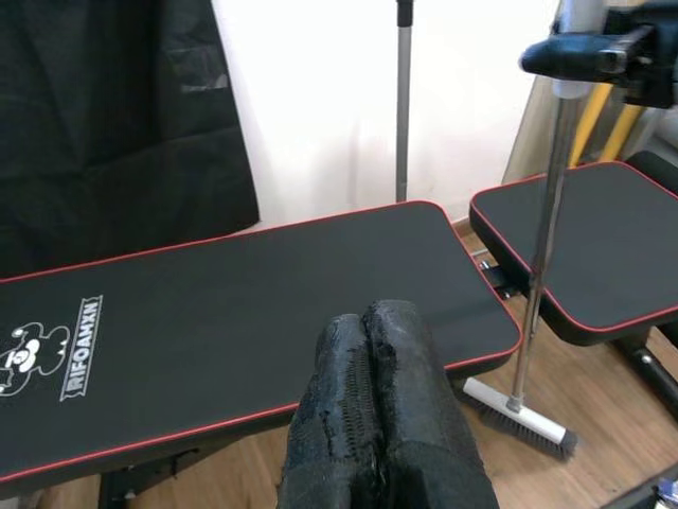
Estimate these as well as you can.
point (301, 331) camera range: 49 cm
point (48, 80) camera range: 51 cm
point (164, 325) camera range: 50 cm
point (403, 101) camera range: 74 cm
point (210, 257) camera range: 57 cm
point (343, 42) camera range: 73 cm
